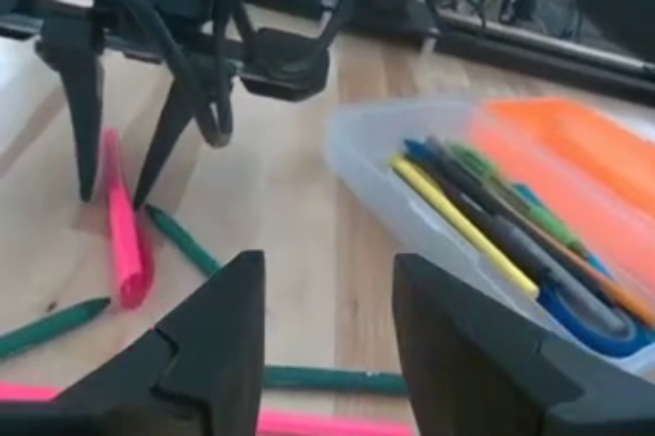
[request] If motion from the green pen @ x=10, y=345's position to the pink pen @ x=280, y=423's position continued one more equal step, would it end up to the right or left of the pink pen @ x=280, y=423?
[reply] right
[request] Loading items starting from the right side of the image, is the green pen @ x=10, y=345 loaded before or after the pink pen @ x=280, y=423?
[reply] after
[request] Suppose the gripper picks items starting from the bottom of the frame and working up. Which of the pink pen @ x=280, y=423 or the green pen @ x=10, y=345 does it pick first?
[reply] the pink pen
